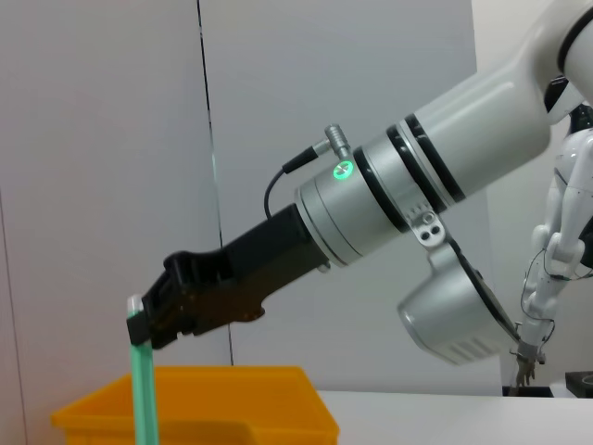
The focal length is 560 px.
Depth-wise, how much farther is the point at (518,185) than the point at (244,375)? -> I'd say 1836 millimeters.
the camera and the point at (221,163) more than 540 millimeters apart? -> yes
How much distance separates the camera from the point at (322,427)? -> Maybe 541 millimeters.
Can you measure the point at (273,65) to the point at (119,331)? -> Estimated: 438 millimeters.
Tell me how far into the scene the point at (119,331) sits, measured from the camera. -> Roughly 645 millimeters from the viewpoint.
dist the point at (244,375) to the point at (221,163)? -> My estimate is 396 millimeters.
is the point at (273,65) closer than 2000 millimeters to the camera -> yes
